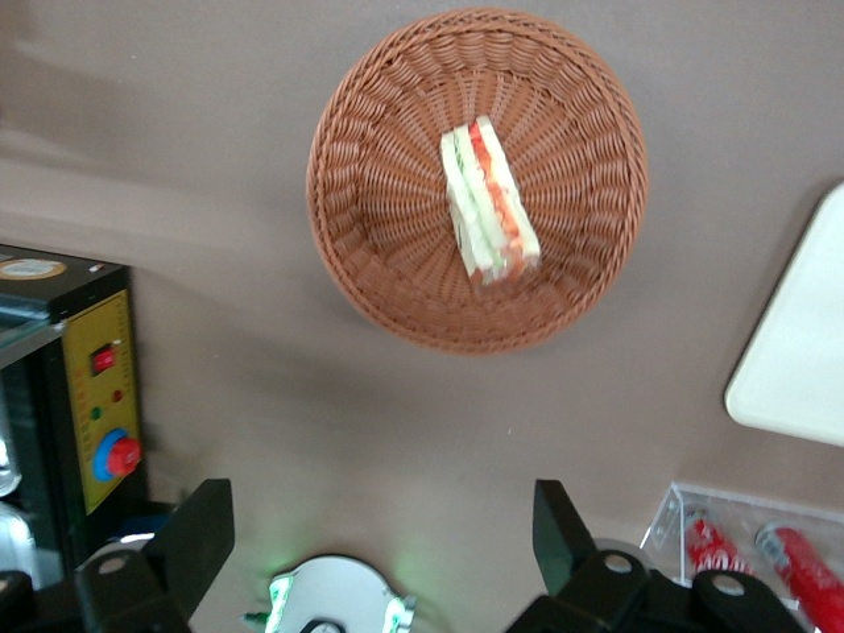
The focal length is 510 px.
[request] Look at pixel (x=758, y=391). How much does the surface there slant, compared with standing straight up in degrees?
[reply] 89°
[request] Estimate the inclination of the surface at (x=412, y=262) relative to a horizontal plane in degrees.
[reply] 5°
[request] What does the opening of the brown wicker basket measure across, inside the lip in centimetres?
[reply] 27.4 cm
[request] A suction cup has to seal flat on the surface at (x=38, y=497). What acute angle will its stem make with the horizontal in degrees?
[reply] 73°
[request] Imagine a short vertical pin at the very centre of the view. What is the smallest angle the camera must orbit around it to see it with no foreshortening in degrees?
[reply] 68°
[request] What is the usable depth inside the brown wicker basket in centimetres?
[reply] 4.4 cm
